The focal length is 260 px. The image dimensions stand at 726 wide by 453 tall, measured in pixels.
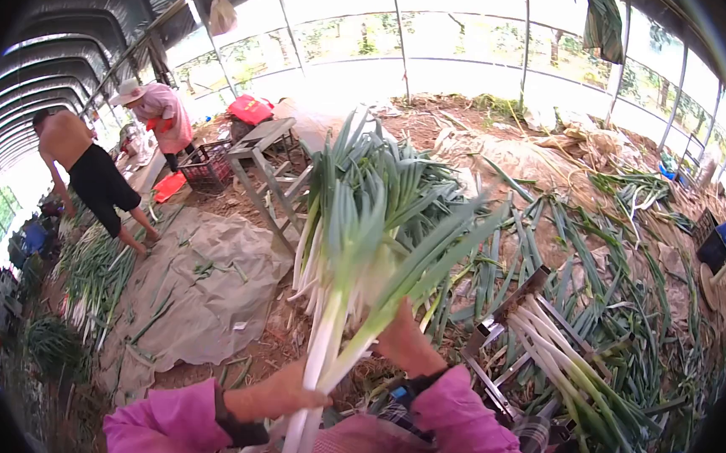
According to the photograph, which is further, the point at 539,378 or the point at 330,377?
the point at 539,378

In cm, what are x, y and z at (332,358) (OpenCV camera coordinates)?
(-4.3, 19.1, 33.7)

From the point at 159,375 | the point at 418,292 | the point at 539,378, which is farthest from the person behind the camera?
the point at 159,375

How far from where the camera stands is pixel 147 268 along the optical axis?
1.284 meters

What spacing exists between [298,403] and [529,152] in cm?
181.1

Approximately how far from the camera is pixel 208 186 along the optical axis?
70.13 inches

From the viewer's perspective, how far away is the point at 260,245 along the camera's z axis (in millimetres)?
1323

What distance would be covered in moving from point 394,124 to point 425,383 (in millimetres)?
1936

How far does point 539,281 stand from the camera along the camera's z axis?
2.154 feet

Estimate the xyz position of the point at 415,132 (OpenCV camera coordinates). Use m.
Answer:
(0.393, -0.709, 1.834)

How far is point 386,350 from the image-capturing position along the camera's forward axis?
39.1cm

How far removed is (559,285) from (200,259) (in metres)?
1.892

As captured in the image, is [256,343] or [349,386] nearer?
[349,386]

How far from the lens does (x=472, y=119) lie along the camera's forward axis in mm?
1862

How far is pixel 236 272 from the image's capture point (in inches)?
48.77

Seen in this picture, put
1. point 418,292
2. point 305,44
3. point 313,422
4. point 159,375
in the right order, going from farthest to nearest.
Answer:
point 305,44, point 159,375, point 418,292, point 313,422

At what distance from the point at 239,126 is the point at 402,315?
1949 mm

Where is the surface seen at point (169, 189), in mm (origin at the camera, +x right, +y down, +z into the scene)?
(-1841, -356, 1946)

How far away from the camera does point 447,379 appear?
298mm

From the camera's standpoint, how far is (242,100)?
1.752m

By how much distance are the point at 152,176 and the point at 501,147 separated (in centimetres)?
323.8

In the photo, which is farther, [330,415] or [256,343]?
[256,343]

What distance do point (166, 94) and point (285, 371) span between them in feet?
7.023
